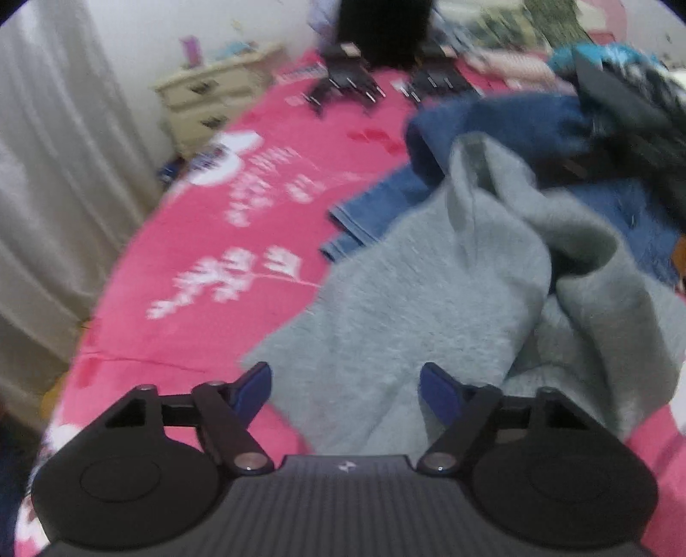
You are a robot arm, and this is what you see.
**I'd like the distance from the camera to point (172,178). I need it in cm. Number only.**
144.0

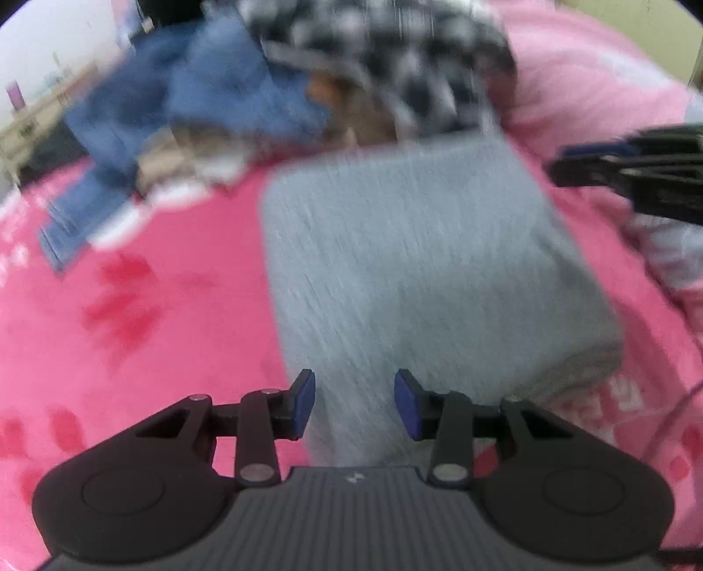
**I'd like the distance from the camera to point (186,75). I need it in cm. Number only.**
27.8

